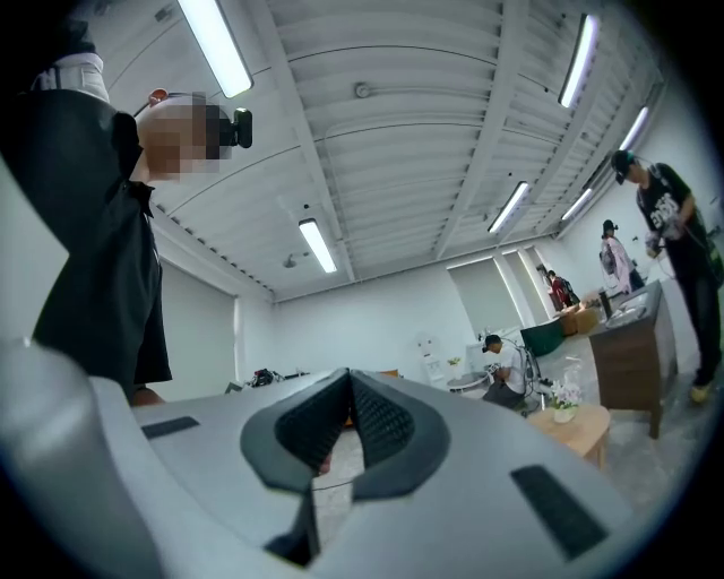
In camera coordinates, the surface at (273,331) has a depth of 12.0 ft.
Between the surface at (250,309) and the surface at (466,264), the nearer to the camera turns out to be the surface at (250,309).
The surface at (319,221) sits 7.5 ft from the camera.
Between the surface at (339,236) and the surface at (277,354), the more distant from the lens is the surface at (277,354).
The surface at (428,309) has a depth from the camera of 11.6 ft.
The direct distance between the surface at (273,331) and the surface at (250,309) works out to 2.8 ft.
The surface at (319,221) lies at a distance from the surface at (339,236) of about 1.2 ft.
